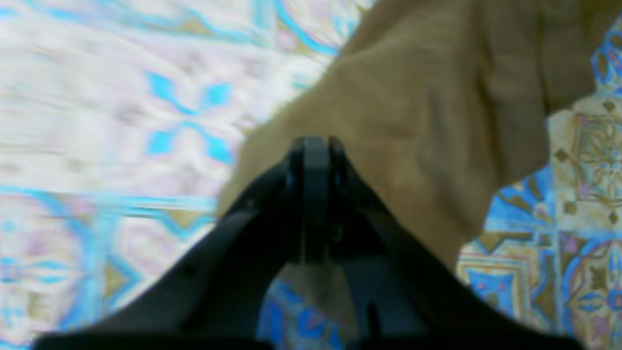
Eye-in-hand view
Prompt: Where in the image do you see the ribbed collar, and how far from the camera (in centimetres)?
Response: Can't see any ribbed collar.

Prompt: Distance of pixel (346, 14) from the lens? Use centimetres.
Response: 19.7 centimeters.

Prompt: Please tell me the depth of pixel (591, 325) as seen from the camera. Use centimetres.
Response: 18.7 centimeters.

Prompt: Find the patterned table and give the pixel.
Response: (71, 139)

